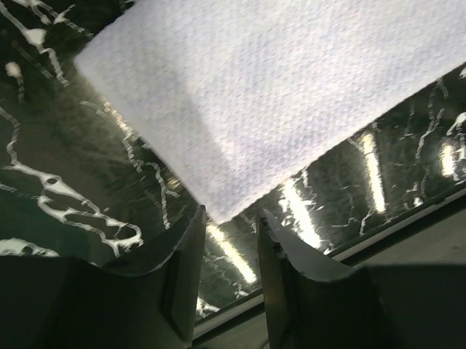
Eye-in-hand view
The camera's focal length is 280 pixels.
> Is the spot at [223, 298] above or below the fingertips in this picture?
below
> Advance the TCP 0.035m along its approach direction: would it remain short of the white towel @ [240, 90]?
yes
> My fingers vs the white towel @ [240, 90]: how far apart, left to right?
right: 0.005m
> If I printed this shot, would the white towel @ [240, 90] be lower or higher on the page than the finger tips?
higher
